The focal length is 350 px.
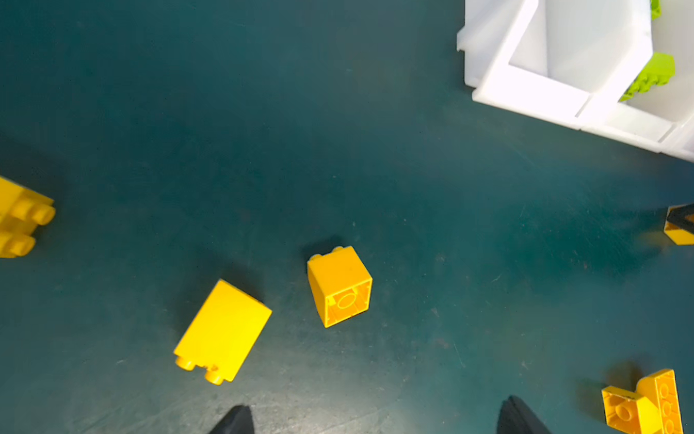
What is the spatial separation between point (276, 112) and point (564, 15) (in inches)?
11.01

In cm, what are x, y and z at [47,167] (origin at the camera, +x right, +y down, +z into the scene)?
(-15.3, -2.4, 19.1)

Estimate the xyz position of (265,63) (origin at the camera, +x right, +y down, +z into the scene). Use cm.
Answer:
(-5.2, -9.5, 23.0)

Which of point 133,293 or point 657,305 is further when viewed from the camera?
point 657,305

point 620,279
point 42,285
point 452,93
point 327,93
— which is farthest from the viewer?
point 620,279

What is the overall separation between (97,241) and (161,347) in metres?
0.063

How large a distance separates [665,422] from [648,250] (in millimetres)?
154

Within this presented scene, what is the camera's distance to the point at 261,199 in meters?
0.224

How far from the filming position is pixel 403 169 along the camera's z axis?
258 mm

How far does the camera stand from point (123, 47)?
20.4 cm

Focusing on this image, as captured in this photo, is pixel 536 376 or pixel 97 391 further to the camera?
pixel 536 376

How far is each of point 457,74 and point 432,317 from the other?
186 mm

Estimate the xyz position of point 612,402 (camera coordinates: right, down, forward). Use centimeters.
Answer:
(24.4, 15.8, 30.5)

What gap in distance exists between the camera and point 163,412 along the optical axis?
201mm

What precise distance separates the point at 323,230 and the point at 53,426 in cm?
16.3

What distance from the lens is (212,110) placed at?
0.218 m

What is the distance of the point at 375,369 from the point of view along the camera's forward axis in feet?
0.793

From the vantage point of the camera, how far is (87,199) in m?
0.195

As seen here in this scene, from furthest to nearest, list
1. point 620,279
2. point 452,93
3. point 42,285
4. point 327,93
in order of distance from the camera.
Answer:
point 620,279
point 452,93
point 327,93
point 42,285

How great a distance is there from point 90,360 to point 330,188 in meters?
0.156

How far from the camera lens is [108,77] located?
0.660 ft

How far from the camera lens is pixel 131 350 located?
0.198 metres

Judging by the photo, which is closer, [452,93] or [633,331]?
[452,93]
